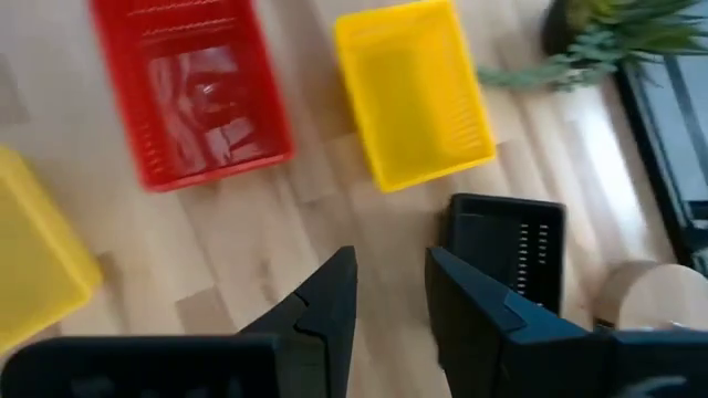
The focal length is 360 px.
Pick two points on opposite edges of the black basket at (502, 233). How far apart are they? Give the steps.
True span ≈ 11.3 cm
Edge pixels: (443, 245), (562, 259)
Span in the image = √((562 − 443)² + (259 − 245)²) = 120 px
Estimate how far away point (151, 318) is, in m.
0.321
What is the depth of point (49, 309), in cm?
25.9
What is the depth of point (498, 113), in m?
0.404
